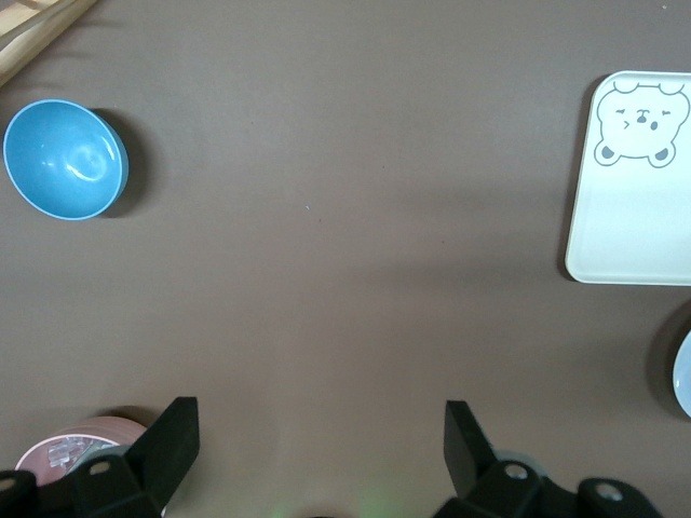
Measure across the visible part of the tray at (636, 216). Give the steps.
Actual size ≈ 27.3 cm
Opposite edges: (627, 71), (627, 284)
Size in pixels = 284 - 71 = 213 px
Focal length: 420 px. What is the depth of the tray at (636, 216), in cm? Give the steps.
Depth = focal length × actual size / size in pixels = 420 × 27.3 / 213 = 53.8 cm
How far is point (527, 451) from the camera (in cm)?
64.0
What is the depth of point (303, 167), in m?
0.533
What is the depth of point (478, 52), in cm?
50.1
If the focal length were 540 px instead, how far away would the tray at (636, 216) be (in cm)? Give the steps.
Depth = focal length × actual size / size in pixels = 540 × 27.3 / 213 = 69.2 cm
